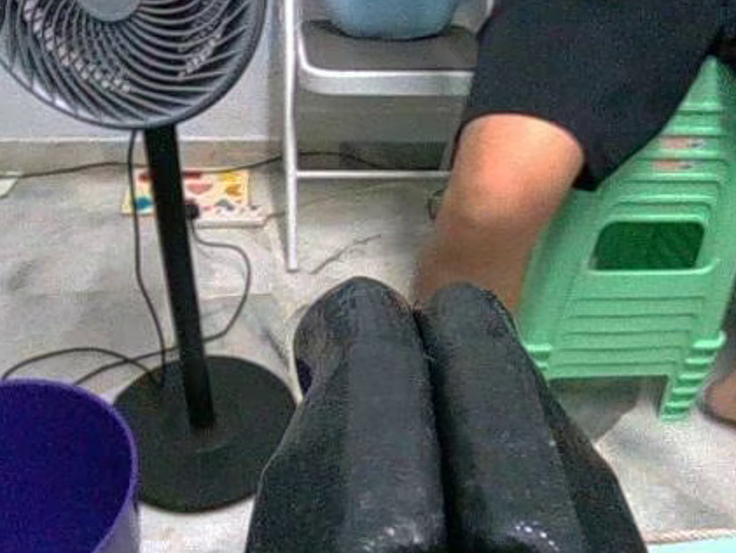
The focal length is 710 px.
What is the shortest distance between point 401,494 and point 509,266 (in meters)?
0.700

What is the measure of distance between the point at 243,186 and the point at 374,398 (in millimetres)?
1505

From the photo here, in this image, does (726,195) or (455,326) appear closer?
(455,326)

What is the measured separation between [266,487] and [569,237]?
0.862m

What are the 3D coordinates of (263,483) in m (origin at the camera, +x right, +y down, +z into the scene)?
(-0.010, 0.019, 0.065)

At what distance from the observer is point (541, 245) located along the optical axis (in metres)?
0.908

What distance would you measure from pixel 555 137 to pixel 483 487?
66.7 centimetres

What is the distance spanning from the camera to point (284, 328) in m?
1.207

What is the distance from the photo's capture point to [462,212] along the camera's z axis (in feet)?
2.298

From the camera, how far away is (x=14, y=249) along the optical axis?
1.329 m

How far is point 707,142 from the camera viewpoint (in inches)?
33.00

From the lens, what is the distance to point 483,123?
708 millimetres

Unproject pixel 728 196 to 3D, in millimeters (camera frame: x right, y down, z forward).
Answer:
(440, -97, 878)

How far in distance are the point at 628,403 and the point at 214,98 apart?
794 mm

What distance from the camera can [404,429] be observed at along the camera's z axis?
6.3 cm

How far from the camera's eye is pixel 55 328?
1174 mm

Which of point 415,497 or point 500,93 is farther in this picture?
point 500,93

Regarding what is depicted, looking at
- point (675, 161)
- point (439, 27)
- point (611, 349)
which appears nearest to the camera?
point (675, 161)

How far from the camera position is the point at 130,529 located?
2.087ft

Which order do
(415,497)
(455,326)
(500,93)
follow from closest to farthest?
(415,497), (455,326), (500,93)

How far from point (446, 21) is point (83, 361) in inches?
34.24

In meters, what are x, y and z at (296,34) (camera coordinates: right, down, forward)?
(-0.126, -0.424, 1.250)
